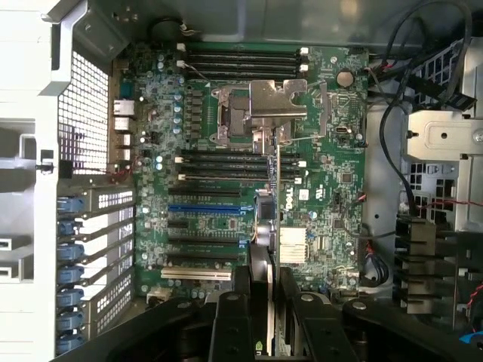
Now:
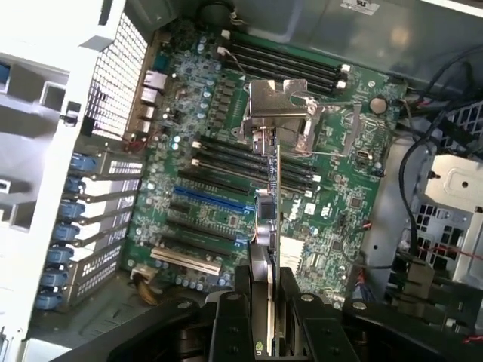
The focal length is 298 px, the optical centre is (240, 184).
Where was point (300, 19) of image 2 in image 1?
[247, 16]
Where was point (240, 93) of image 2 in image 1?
[209, 100]
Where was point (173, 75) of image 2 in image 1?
[141, 99]
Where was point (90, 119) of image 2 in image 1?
[67, 162]
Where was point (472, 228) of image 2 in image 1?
[462, 176]
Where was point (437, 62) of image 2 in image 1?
[389, 23]
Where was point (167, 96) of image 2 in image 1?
[140, 120]
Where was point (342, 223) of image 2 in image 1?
[338, 201]
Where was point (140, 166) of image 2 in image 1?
[131, 193]
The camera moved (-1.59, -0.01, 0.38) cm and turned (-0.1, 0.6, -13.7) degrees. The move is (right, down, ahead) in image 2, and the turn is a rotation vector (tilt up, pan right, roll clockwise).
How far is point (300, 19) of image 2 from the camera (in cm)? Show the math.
Match in image 1: (247, 16)
Lens distortion: small
With the camera's turn undone = (247, 16) rotated by (0.1, -0.6, 13.7) degrees = (284, 22)
Disparity in x = 284 - 300 = -16 px
Pixels from centre = 284 - 240 = 44 px
Depth = (focal length · move right - pixels from centre · move ahead) / disparity = (298 · (-1.59) - 44 · 0.38) / (-16) = (-473.82 - 16.72) / (-16) = -490.54 / (-16) = 30.7 cm
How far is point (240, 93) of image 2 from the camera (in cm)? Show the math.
Match in image 1: (209, 100)
Lens distortion: small
With the camera's turn undone = (209, 100) rotated by (0.1, -0.6, 13.7) degrees = (227, 94)
Disparity in x = 227 - 240 = -13 px
Pixels from centre = 227 - 240 = -13 px
Depth = (focal length · move right - pixels from centre · move ahead) / disparity = (298 · (-1.59) - (-13) · 0.38) / (-13) = (-473.82 - (-4.94)) / (-13) = -468.88 / (-13) = 36.1 cm
